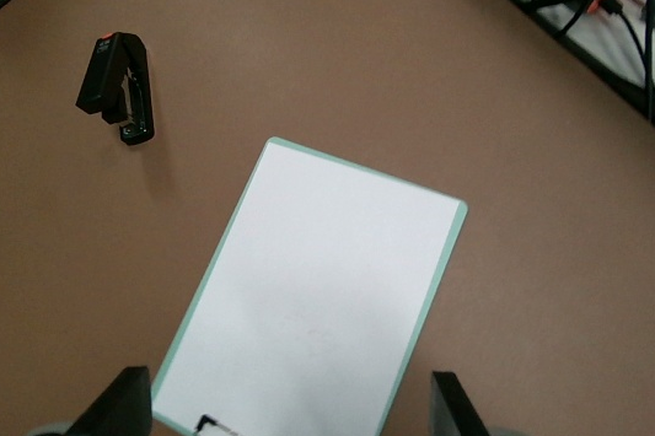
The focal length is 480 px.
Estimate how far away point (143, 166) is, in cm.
54.9
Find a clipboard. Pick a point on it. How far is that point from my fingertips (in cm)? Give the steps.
Where the fingertips would meet: pixel (294, 381), depth ≈ 16.4 cm
Clipboard: pixel (286, 362), depth ≈ 44.9 cm
Ahead = object depth − fingertip depth = 44.9 − 16.4 = 28.5 cm
Right of the fingertips ≈ -2.6 cm
Down from the fingertips ≈ 8.6 cm
Total distance = √(ahead² + right² + down²) = √(28.5² + (-2.6)² + 8.6²) = 29.9 cm
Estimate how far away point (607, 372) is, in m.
0.388
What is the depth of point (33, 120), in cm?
60.7
